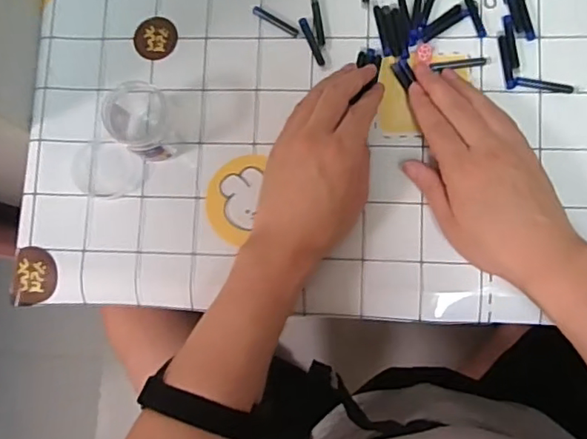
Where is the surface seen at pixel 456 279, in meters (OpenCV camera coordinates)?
(0.134, 0.049, 0.460)

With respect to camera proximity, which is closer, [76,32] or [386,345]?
[76,32]

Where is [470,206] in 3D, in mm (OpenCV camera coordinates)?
(131, -9, 416)

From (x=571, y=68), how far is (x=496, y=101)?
0.071 m

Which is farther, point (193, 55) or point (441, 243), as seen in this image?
point (193, 55)

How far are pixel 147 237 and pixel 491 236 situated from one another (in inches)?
11.13

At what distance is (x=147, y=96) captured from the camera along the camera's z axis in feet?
1.659

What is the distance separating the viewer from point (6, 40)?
501 mm

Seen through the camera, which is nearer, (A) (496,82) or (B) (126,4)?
(A) (496,82)

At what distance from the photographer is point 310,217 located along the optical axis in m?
0.421

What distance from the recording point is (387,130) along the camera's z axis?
483 mm

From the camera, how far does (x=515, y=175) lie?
41.4 centimetres

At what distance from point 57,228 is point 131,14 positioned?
0.206 meters

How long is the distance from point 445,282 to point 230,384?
0.191 metres

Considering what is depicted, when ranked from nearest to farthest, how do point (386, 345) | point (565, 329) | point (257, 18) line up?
1. point (565, 329)
2. point (257, 18)
3. point (386, 345)

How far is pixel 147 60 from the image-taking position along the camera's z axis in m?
0.518

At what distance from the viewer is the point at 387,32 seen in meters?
0.495

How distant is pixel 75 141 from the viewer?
507mm

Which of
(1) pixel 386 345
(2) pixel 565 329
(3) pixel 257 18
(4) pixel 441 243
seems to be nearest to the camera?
(2) pixel 565 329

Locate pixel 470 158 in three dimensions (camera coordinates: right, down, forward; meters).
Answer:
(0.132, -0.046, 0.421)

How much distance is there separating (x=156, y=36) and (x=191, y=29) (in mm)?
33

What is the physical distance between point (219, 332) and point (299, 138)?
15.7cm

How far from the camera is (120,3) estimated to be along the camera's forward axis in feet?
1.739
